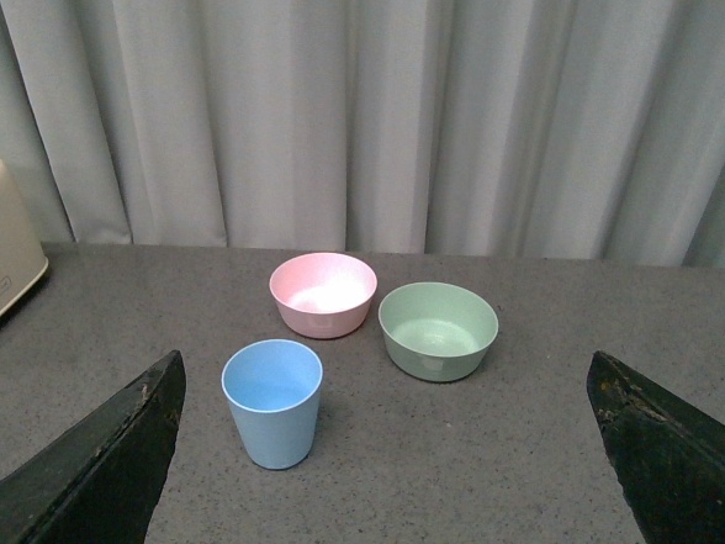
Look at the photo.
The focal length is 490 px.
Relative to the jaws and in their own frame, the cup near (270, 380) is 6 centimeters to the left, 23 centimeters down and 23 centimeters forward.
